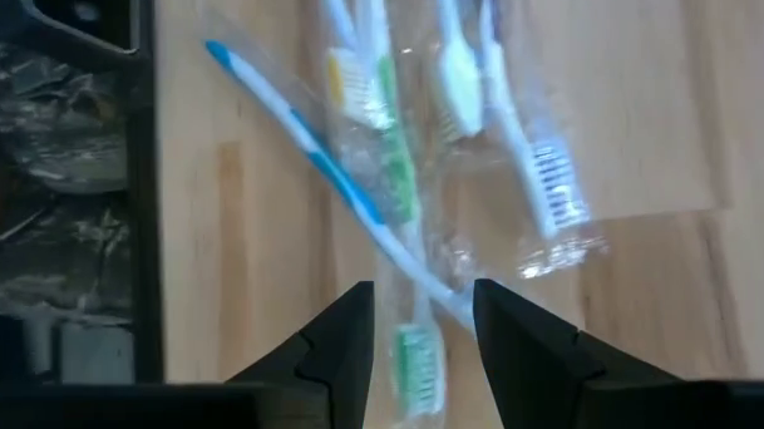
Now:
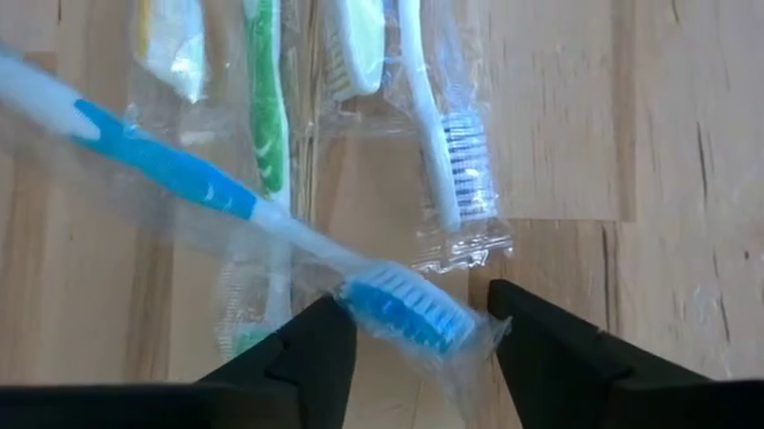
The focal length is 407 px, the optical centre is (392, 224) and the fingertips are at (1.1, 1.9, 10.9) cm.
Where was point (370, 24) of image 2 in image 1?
[470, 78]
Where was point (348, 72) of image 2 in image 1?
[453, 121]
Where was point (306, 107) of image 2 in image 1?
[424, 149]
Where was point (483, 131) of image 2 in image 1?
[567, 152]
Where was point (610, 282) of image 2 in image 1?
[716, 270]
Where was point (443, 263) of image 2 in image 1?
[546, 264]
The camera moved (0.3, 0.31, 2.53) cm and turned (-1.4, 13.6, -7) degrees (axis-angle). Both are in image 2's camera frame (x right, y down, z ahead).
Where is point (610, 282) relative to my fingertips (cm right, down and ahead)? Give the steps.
Match in image 1: (716, 270)
Lens distortion: small
Without the rotation = (716, 270) rotated by (1.4, -13.6, 7) degrees = (575, 283)
Shift in x = 575 - 610 = -35 px
Pixels from centre = 575 - 392 = 183 px
Depth = (focal length * move right - pixels from centre * move ahead) / shift = (407 * 0.3 - 183 * 2.53) / (-35) = (122.1 - 462.99) / (-35) = -340.89 / (-35) = 9.7 cm
Right of the camera = (x - centre x) * depth / focal length = (610 - 392) * 9.7 / 407 = 5.2 cm
Down from the camera = (y - centre y) * depth / focal length = (282 - 224) * 9.7 / 407 = 1.4 cm
Offset = (right, down, depth) - fingertips = (5.2, 1.4, 9.7) - (1.1, 1.9, 10.9) = (4.1, -0.5, -1.2) cm
Between the fingers? maybe
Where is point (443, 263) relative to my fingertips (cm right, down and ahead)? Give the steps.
Match in image 1: (546, 264)
Lens distortion: small
Without the rotation = (546, 264) rotated by (1.4, -13.6, 7) degrees = (438, 264)
Shift in x = 438 - 443 = -5 px, too small to triangulate
Estimated depth ≈ 10.8 cm
Right of the camera = (x - centre x) * depth / focal length = (443 - 392) * 10.8 / 407 = 1.4 cm
Down from the camera = (y - centre y) * depth / focal length = (263 - 224) * 10.8 / 407 = 1.0 cm
Offset = (right, down, depth) - fingertips = (1.4, 1.0, 10.8) - (1.1, 1.9, 10.9) = (0.3, -0.9, -0.1) cm
Between the fingers? yes
